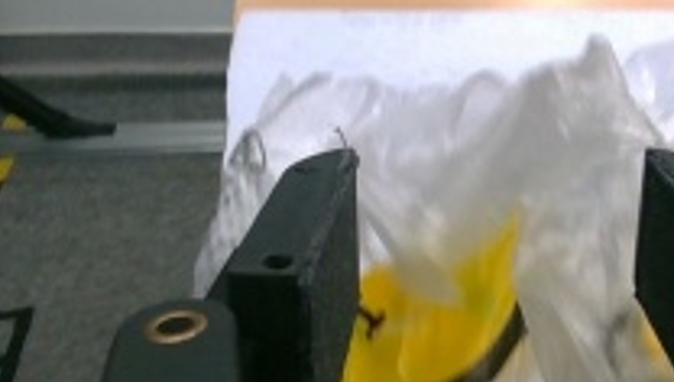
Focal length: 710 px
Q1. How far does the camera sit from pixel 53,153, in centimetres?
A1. 137.7 cm

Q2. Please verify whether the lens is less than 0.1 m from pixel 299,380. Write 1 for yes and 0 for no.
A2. 1

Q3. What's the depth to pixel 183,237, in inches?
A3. 47.4 in

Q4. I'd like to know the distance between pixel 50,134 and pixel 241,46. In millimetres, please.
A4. 1040 mm

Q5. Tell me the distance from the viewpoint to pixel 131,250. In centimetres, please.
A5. 118.2 cm

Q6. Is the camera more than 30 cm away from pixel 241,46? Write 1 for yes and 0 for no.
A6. 1

